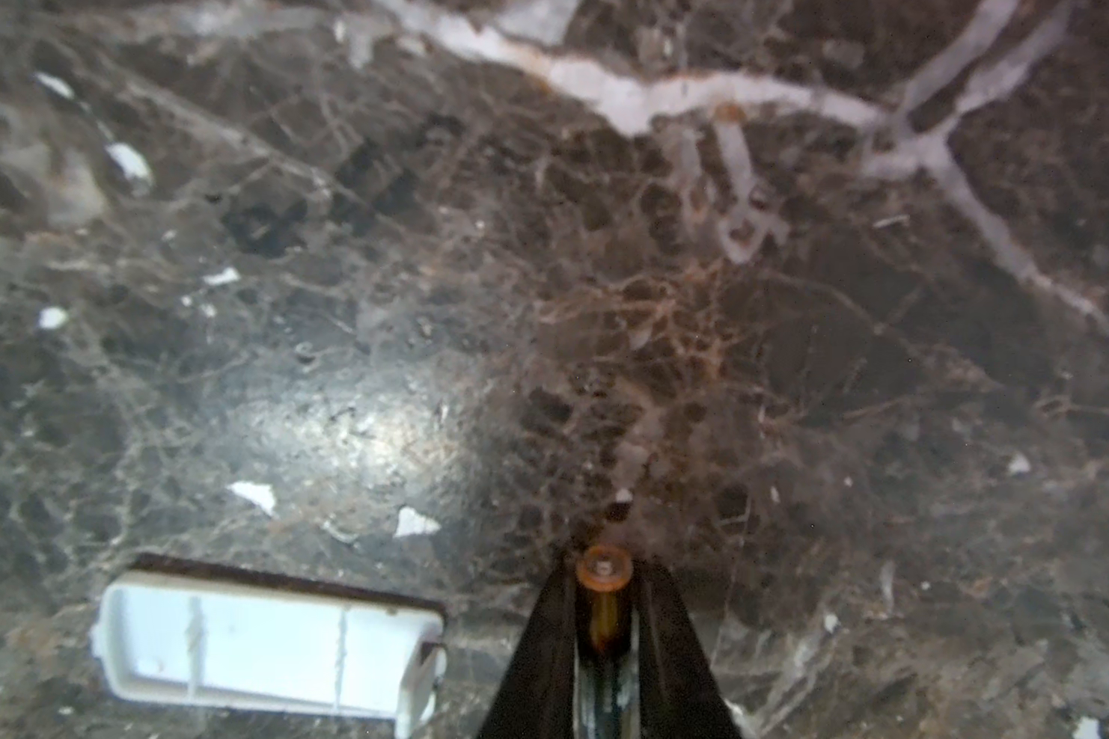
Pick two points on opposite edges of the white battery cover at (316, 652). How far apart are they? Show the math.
Actual size: about 6.6 cm
Opposite edges: (95, 621), (444, 671)
Size in the image = sqrt((444 - 95)^2 + (671 - 621)^2) = 353 px
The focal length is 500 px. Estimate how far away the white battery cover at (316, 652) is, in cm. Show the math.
Depth = focal length * actual size / size in the image = 500 * 6.6 / 353 = 9.3 cm
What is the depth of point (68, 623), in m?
0.10
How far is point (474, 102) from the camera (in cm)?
7.5
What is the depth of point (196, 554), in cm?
9.4
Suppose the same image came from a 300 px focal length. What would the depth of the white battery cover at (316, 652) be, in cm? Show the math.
Depth = focal length * actual size / size in the image = 300 * 6.6 / 353 = 5.6 cm
